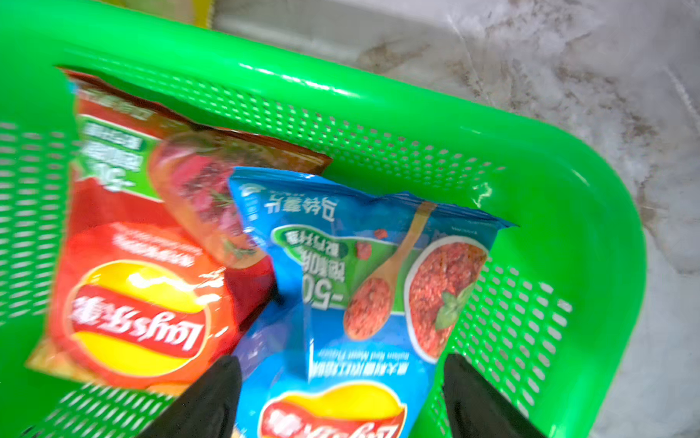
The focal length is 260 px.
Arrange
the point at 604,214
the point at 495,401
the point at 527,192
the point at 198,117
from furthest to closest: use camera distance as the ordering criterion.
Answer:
the point at 198,117 > the point at 527,192 > the point at 604,214 > the point at 495,401

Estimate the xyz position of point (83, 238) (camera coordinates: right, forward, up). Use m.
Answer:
(-0.156, 0.146, -0.010)

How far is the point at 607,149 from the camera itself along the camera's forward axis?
0.203 meters

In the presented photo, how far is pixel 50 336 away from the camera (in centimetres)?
15.4

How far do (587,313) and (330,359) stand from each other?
12.5 centimetres

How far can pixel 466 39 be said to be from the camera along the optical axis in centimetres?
19.9

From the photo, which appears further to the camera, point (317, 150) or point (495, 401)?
point (317, 150)

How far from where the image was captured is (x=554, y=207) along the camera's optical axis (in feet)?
0.429

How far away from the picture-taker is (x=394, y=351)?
0.128 metres

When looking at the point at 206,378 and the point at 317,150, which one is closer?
the point at 206,378

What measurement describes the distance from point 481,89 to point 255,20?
186 millimetres

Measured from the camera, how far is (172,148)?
14.9cm

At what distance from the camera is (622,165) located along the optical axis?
204 millimetres

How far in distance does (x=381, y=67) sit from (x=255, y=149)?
0.382ft

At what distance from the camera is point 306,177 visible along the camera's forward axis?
0.475ft

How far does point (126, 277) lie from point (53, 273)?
108 millimetres

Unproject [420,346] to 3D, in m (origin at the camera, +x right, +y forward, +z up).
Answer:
(0.036, 0.132, -0.060)

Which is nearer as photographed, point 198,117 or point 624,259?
point 624,259

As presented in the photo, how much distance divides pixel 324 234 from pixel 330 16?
0.170 meters

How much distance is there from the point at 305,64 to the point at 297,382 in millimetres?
135

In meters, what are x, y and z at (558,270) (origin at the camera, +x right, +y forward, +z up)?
(0.111, 0.141, -0.025)

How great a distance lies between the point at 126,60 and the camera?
0.132 meters

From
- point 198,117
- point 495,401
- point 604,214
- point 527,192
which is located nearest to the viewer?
point 495,401
